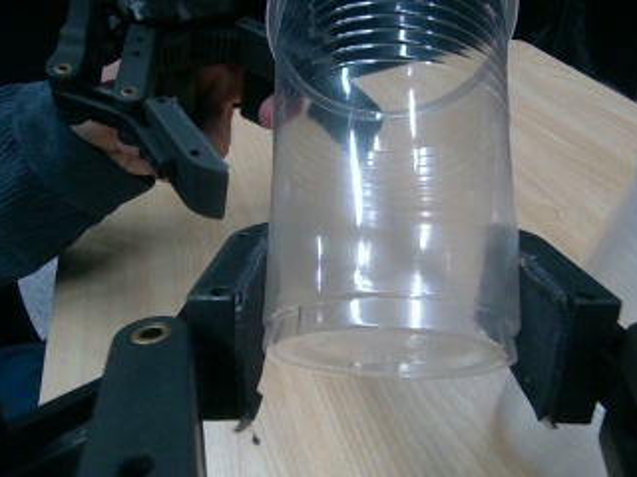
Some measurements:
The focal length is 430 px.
From the lens, the cup seen at (393, 187) is about 7.3 cm away.
From the lens, pixel (249, 161) is about 45.4 cm away.
From the lens, pixel (241, 305) is about 7.2 cm away.
